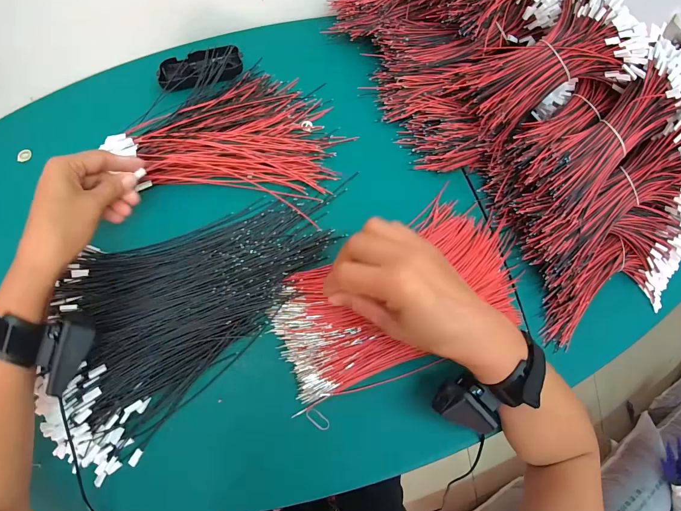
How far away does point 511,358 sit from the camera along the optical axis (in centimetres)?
25.4

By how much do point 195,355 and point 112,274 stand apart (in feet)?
0.38

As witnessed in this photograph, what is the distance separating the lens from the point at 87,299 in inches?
11.39

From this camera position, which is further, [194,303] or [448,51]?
[448,51]

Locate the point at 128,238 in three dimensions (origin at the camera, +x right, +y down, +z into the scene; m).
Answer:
(-0.216, -0.018, 0.337)

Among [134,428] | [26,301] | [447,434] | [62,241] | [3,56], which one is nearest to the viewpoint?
[26,301]

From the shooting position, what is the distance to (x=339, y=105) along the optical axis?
1.397 ft

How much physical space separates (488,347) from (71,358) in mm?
314

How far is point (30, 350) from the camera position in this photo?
0.638 feet

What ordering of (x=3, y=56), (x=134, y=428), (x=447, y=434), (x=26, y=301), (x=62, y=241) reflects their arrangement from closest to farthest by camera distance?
(x=26, y=301) → (x=62, y=241) → (x=134, y=428) → (x=447, y=434) → (x=3, y=56)

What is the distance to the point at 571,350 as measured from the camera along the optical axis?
35.4cm

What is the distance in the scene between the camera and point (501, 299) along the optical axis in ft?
1.16

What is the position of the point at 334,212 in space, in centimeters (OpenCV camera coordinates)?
(-0.6, -4.4, 37.4)

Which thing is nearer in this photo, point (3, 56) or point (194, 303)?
point (194, 303)

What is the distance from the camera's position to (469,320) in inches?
9.66

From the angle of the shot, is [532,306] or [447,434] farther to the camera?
[532,306]

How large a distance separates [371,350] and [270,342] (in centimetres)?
9.0

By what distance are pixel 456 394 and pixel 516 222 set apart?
215mm

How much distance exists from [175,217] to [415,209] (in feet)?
0.83

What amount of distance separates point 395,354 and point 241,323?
13.9 cm

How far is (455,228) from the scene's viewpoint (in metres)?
0.38

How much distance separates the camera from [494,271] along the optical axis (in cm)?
36.2

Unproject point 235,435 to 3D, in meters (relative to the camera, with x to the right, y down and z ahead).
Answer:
(-0.087, 0.161, 0.292)
